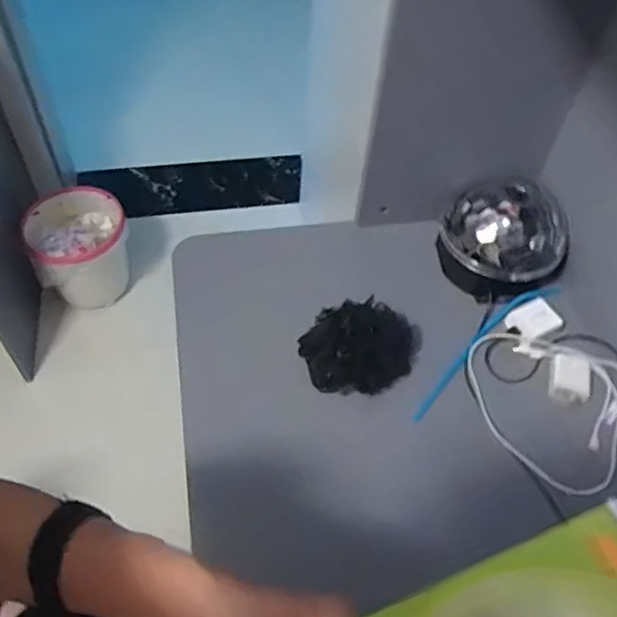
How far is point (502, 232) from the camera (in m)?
0.74
